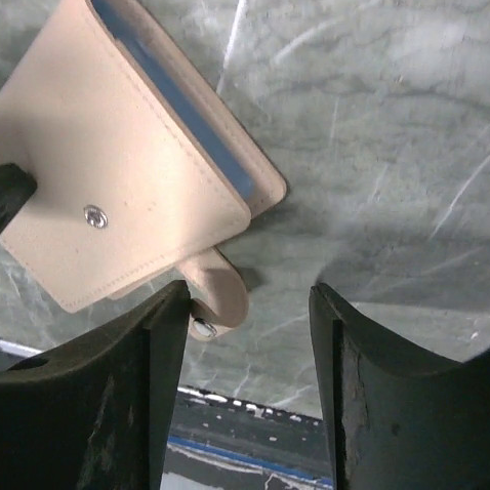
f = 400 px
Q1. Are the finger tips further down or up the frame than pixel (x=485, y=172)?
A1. down

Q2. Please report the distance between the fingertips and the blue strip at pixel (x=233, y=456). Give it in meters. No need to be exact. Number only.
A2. 0.16

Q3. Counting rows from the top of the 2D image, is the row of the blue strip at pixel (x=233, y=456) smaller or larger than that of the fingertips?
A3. larger

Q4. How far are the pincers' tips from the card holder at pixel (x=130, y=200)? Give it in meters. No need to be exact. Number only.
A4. 0.05

